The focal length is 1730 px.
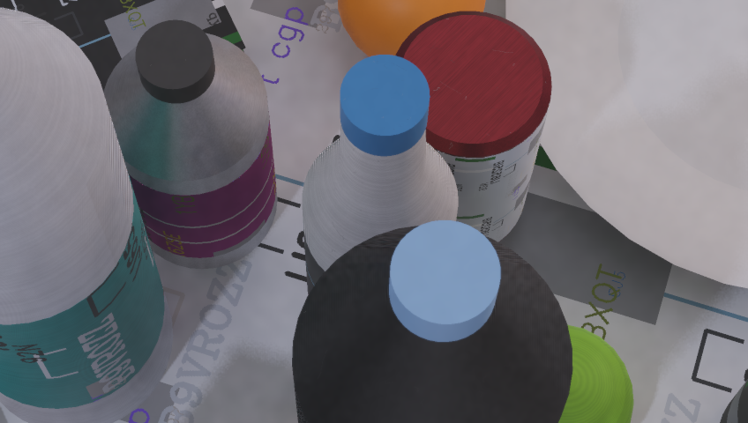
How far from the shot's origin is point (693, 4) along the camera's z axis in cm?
84.8

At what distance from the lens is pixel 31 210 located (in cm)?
55.0

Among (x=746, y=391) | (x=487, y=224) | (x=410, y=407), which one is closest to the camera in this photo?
(x=410, y=407)

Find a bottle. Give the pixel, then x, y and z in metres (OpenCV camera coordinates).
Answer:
(195,144), at (-0.071, -0.027, 0.692)

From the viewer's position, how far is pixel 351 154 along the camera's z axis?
0.60 meters

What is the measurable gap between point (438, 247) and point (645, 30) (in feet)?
1.31

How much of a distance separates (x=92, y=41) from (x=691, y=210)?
293mm

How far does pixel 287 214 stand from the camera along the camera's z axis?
0.81 metres

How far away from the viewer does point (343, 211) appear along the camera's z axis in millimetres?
633

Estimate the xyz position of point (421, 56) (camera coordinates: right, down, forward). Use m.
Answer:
(0.019, -0.063, 0.704)

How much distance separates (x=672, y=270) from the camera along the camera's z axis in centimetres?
80.1

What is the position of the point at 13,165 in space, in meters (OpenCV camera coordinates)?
(-0.112, -0.014, 0.538)

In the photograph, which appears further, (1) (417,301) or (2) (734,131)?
(2) (734,131)

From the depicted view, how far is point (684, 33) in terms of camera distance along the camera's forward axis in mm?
842

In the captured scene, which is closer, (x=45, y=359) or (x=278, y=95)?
(x=45, y=359)

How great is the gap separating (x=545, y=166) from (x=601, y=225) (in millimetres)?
39

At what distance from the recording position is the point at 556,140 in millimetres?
800

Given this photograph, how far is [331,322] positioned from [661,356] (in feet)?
0.99
